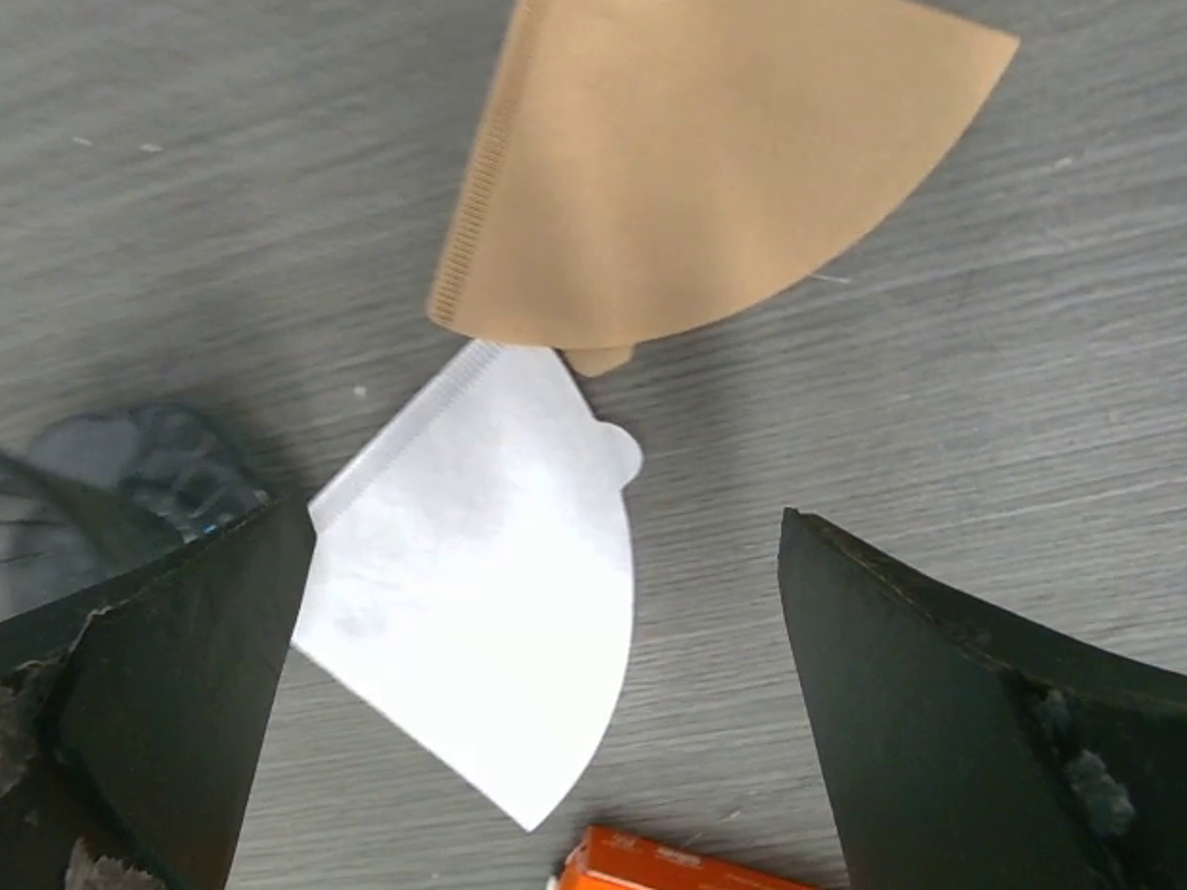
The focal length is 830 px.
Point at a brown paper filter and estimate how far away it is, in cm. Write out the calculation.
Pixel: (728, 110)
Endpoints: (488, 107), (877, 221)
Size in the image = √((877 - 488)² + (221 - 107)²) = 405 px
Physical size ≈ 10.3 cm
Distance = focal length × physical size / size in the image = 830 × 10.3 / 405 = 21.1 cm
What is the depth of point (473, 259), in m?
0.223
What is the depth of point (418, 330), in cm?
23.0
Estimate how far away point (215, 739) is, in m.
0.111
